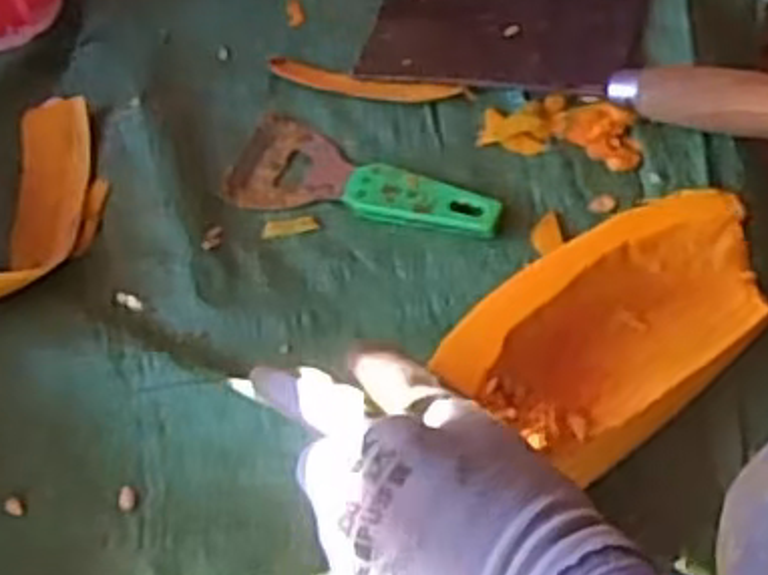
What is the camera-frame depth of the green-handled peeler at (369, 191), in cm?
59.1
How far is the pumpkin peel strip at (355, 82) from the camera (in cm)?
63.6
